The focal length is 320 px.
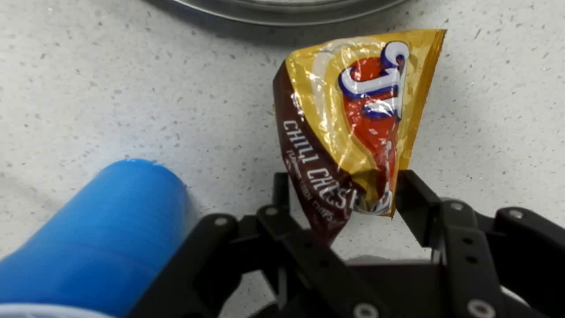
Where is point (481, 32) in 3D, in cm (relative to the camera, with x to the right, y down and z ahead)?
(11.2, -7.2, 18.5)

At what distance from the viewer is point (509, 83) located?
0.201m

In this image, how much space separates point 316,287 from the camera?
78mm

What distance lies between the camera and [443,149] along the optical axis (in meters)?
0.220

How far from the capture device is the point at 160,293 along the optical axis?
0.278 ft

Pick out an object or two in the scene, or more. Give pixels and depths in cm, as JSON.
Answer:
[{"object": "counter", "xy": [110, 92], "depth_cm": 18.2}, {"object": "chip bag", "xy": [348, 123], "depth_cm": 13.5}, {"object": "blue cup", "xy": [110, 234], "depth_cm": 13.0}]

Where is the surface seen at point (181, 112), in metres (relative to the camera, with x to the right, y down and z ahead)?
(-0.061, -0.027, 0.191)

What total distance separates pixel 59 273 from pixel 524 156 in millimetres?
274

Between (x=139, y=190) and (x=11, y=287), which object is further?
(x=139, y=190)

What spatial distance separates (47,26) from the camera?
163mm

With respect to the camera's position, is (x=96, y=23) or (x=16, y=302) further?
(x=96, y=23)

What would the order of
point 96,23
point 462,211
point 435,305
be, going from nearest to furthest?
point 435,305, point 462,211, point 96,23

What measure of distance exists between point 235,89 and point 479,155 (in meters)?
0.172

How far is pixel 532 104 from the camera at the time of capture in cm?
20.9

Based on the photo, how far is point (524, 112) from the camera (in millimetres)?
211

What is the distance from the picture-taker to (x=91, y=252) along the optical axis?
117 millimetres

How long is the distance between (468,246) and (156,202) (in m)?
0.142

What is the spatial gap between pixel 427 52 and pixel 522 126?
12.4cm
